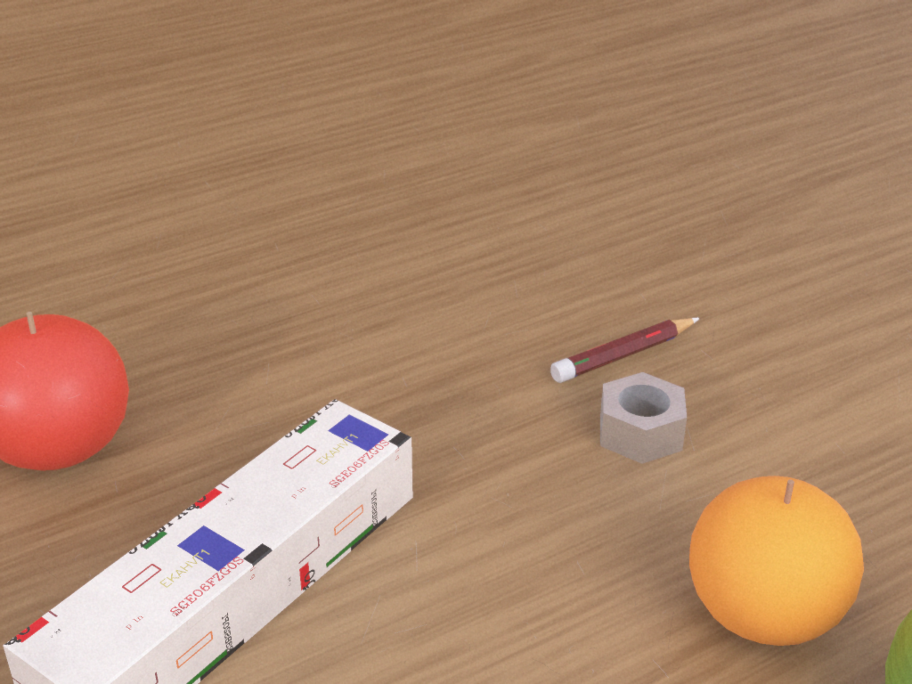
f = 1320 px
<question>Distance of the pencil @ (618, 349) from camera < 40 cm?
(A) Yes (B) No</question>
<answer>B</answer>
<question>Estimate depth: the nut @ (639, 430).
(A) 60.5 cm (B) 117.9 cm (C) 229.5 cm</question>
<answer>A</answer>
<question>Does the camera see the point at (818, 182) from a shorter distance than the point at (304, 406)?
(A) Yes (B) No</question>
<answer>B</answer>
<question>What's the distance from my viewpoint to the point at (828, 443)?
(A) 106.5 cm (B) 62.7 cm</question>
<answer>B</answer>
<question>Give me the range from the camera to the point at (57, 494).
(A) 87.6 cm (B) 59.6 cm</question>
<answer>B</answer>
<question>Please estimate how far the nut @ (639, 430) lies from the point at (304, 406).
(A) 32.6 cm (B) 16.5 cm</question>
<answer>B</answer>
<question>For this image, determine the depth of the point at (61, 433).
(A) 27.8 cm (B) 57.5 cm</question>
<answer>B</answer>
<question>Now determine: the point at (63, 207) or the point at (349, 422), which is farther from the camera?
(A) the point at (349, 422) (B) the point at (63, 207)</question>
<answer>B</answer>
